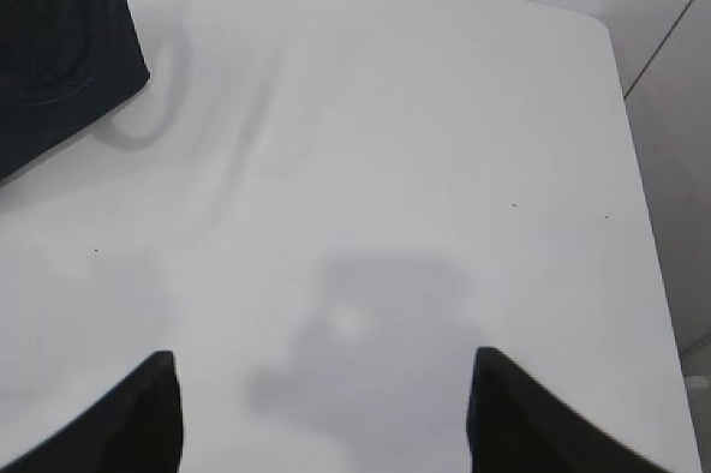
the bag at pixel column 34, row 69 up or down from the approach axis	Up.
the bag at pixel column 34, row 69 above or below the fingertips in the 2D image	Above.
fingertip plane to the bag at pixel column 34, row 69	266 millimetres.
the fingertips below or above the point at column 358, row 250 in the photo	Below.
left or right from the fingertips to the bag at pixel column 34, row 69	Left.
